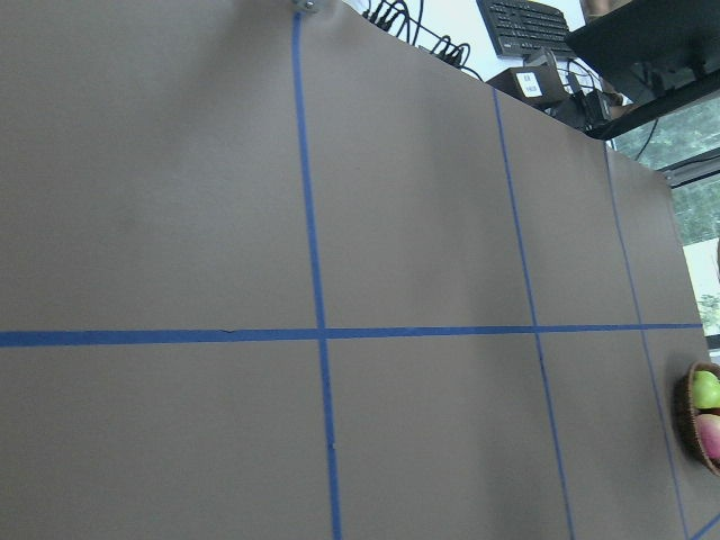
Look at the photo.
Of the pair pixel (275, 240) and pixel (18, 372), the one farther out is pixel (275, 240).
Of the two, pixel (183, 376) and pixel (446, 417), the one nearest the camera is pixel (183, 376).
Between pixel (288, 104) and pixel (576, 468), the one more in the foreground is pixel (288, 104).
